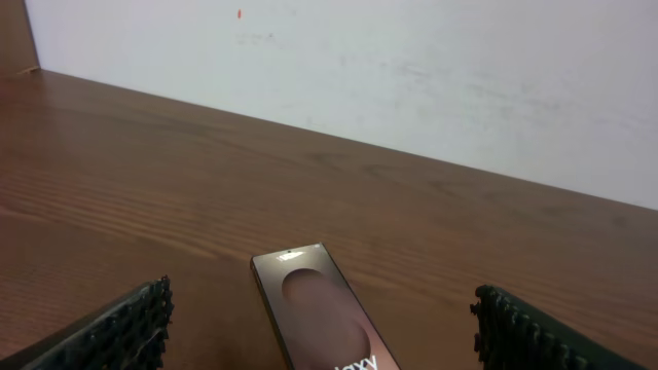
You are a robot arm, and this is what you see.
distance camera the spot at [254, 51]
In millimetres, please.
555
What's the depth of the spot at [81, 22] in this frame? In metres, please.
0.546
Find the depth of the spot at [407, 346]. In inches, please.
11.0
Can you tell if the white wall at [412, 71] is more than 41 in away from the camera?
Nope.
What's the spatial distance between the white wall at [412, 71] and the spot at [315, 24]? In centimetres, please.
17.7
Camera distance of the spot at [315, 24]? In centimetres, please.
52.8
